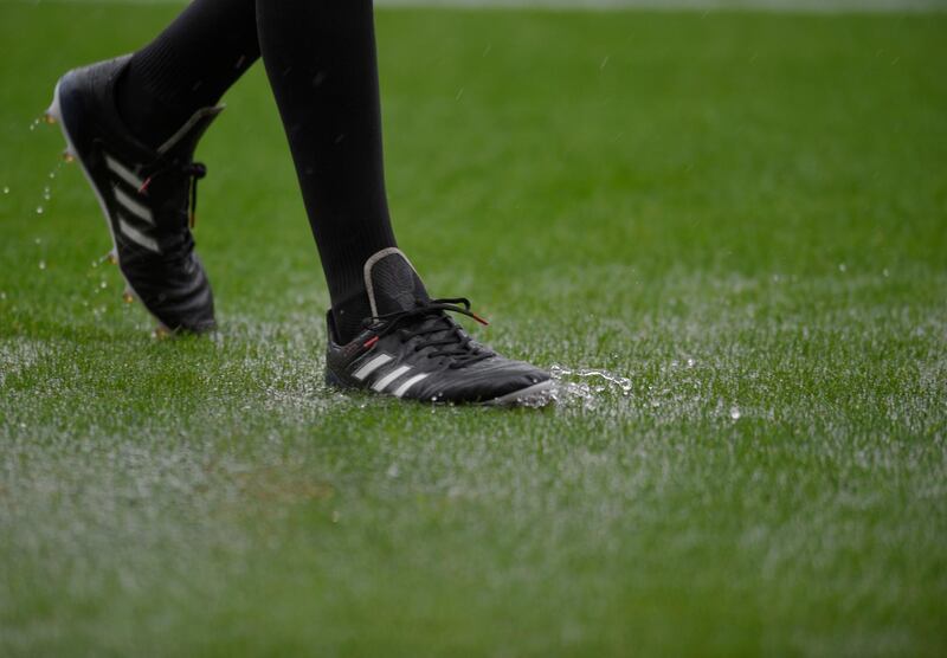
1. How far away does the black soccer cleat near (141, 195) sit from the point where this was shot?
Roughly 1.78 m from the viewpoint.
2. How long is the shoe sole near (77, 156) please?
Probably 0.26 m.
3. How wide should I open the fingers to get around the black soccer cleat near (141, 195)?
About 0.10 m.
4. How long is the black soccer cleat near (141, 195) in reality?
I'd say 0.27 m.
